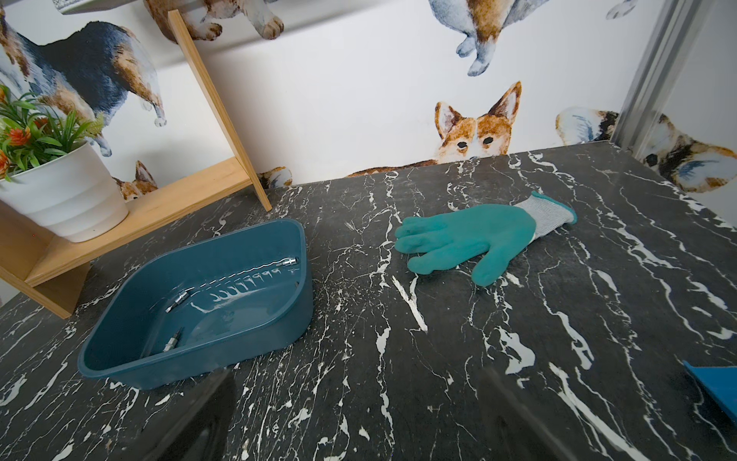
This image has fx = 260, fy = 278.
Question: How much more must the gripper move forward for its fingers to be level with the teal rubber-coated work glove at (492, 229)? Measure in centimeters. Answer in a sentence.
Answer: The teal rubber-coated work glove at (492, 229) lies ahead of the gripper tips, along the gripper axis, by 23.7 centimeters.

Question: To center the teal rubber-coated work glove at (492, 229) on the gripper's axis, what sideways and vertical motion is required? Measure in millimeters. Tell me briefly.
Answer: Shift 171 millimeters right and 56 millimeters down.

